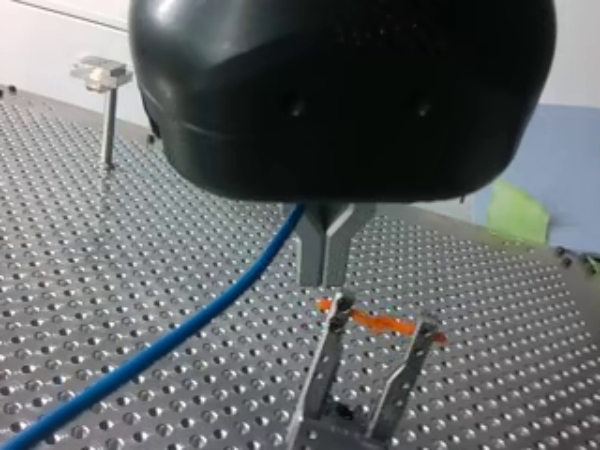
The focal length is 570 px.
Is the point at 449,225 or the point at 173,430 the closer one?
the point at 173,430

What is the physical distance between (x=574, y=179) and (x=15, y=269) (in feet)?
2.562

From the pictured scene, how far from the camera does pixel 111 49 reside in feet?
3.656

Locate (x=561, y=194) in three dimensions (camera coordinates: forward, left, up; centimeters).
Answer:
(83.8, -37.6, 4.4)

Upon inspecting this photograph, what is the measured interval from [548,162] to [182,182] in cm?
59.3

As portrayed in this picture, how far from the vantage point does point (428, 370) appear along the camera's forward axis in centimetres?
42.9

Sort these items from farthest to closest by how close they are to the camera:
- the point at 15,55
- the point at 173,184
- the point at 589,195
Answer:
the point at 15,55 > the point at 589,195 > the point at 173,184

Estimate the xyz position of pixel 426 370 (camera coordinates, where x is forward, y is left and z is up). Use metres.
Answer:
(0.428, -0.095, -0.109)

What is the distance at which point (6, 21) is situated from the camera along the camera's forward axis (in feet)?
3.745

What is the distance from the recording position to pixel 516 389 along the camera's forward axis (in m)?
0.435

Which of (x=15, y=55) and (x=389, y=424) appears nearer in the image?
(x=389, y=424)

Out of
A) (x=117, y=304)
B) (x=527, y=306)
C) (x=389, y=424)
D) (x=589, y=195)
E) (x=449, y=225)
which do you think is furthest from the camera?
(x=589, y=195)

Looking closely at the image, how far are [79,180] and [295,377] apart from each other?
12.70 inches

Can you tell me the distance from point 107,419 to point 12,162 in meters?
0.361

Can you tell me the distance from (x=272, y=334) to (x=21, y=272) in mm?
191

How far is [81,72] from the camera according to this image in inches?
21.08

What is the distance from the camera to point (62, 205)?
518 mm

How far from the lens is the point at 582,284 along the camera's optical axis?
649mm

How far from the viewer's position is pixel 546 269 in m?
0.661

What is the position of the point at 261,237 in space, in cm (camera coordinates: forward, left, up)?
(55.9, 3.8, -1.2)

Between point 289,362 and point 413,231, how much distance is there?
315 millimetres

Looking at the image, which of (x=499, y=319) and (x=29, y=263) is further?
(x=499, y=319)

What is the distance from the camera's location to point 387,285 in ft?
1.743
